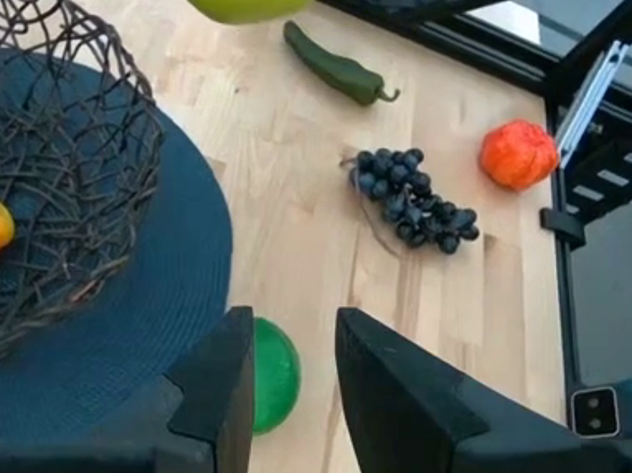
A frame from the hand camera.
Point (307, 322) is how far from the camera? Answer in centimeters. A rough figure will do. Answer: ~46 cm
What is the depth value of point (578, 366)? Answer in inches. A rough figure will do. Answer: ~22 in
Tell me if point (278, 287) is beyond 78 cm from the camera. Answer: nope
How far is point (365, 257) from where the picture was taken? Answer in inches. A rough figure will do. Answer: ~20 in
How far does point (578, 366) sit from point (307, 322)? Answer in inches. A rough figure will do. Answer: ~11 in
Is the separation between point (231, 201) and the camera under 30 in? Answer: yep
